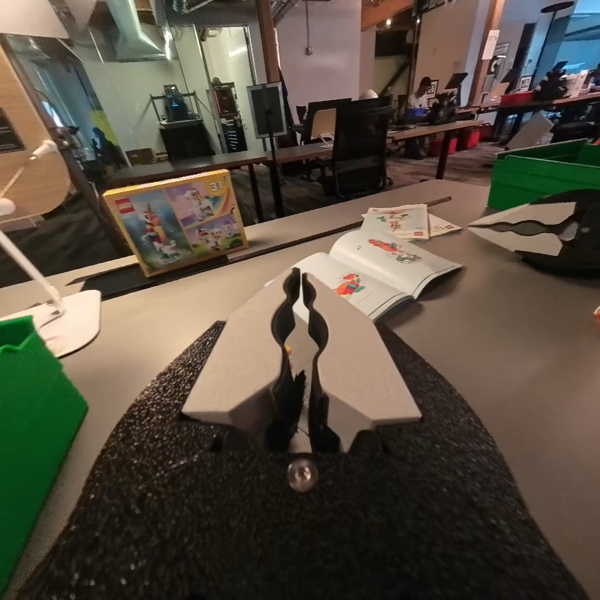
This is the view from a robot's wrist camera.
Where along the depth axis is the open instruction booklet at (383, 269), counting from the camera, in centimeters?

around 36 centimetres

Range to the spot at pixel (243, 425), in centimeters?

around 6 centimetres

How far is the open instruction booklet at (383, 269) located from the yellow set box at (175, 224), in centimeters?

around 35 centimetres

Camera distance of the grey table at (487, 357), in centimeters?

around 24 centimetres

